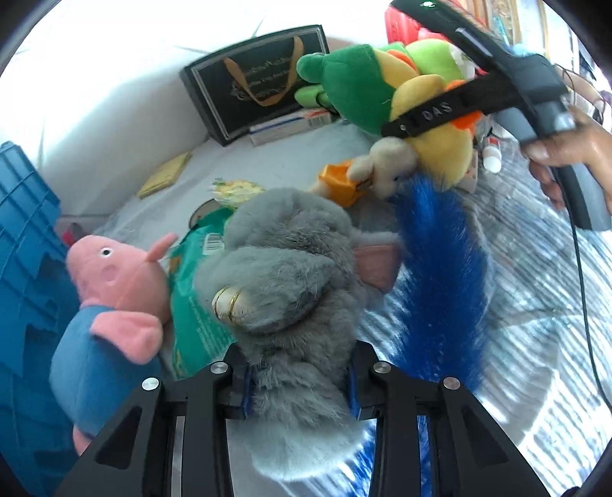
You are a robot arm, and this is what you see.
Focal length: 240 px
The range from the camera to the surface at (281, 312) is 3.3 inches.
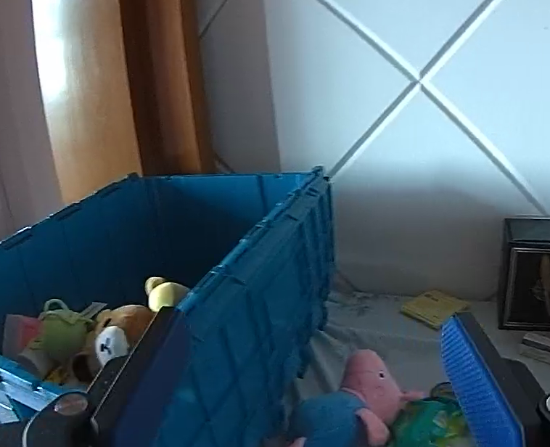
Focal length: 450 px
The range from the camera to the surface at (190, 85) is 33.2 inches.
